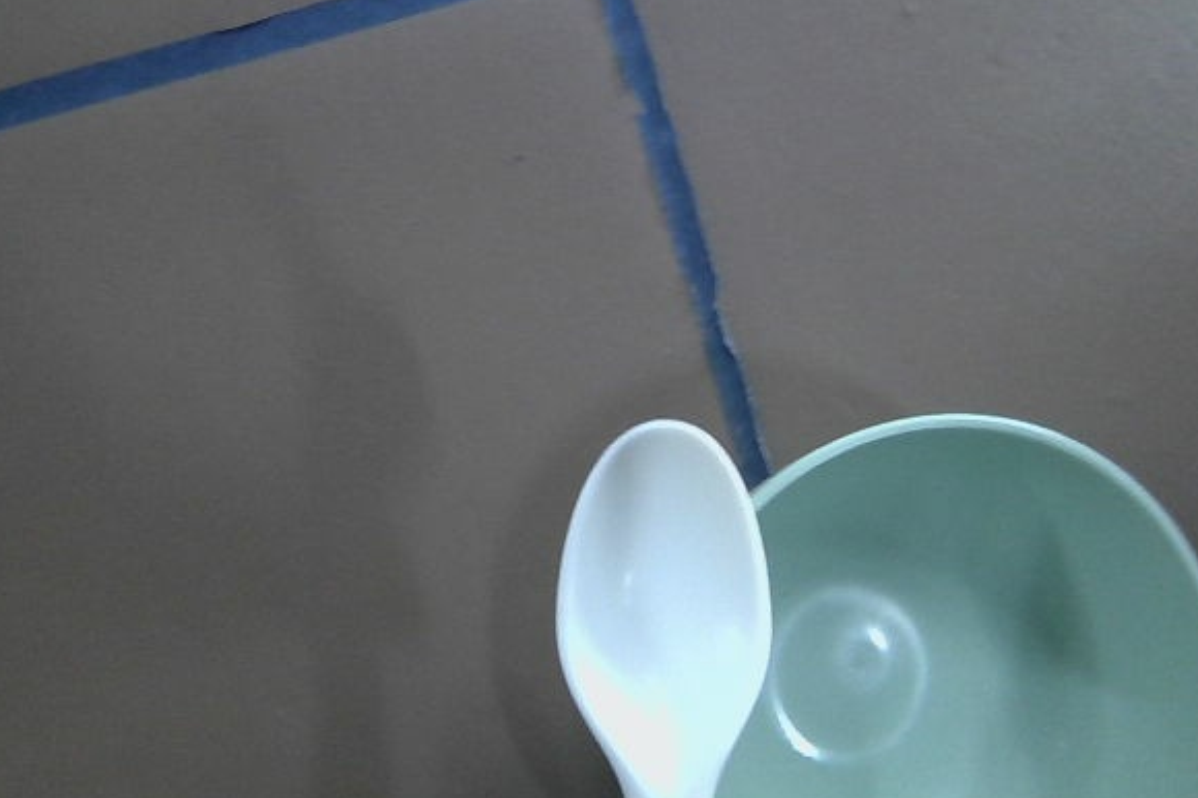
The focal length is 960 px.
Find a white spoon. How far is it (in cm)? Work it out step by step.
Pixel: (664, 602)
Opposite edges: (558, 639), (769, 639)
Apparent span = 769 - 558 = 211 px
True span ~ 3.5 cm
Distance from the camera = focal length * true span / apparent span = 960 * 3.5 / 211 = 15.9 cm
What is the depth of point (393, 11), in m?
0.253
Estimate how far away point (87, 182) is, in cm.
24.2
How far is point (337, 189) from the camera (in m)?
0.249
